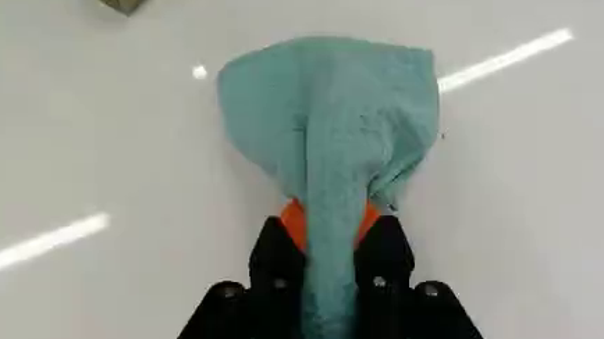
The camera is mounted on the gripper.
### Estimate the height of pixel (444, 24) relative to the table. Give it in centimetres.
Its height is 0.0 centimeters.

